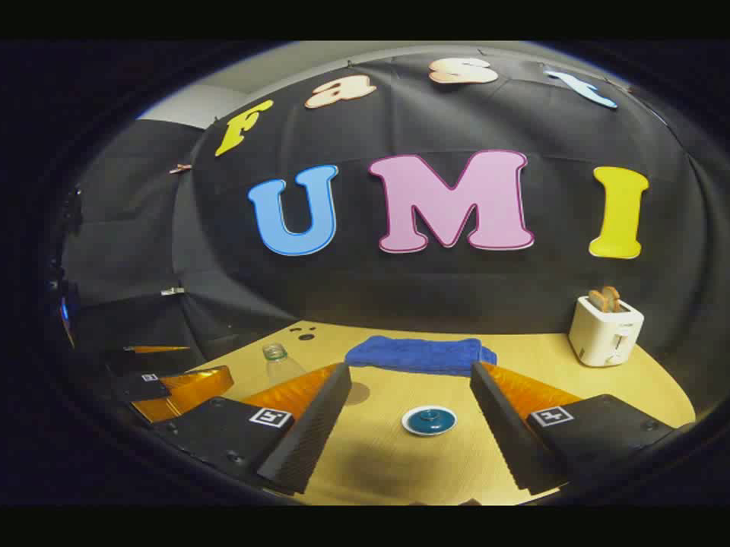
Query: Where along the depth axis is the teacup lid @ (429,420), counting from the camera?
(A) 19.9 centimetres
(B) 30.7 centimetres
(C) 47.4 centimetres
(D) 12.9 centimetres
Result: (B)
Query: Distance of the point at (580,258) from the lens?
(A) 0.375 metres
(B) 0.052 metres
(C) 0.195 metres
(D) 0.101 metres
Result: (A)
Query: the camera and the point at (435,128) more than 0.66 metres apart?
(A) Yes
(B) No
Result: (B)
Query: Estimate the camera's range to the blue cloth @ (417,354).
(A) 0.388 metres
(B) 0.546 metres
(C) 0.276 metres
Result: (B)
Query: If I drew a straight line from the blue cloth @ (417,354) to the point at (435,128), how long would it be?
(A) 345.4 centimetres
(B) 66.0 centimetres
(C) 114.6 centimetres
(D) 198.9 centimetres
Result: (B)
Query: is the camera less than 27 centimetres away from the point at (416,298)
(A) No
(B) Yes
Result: (A)
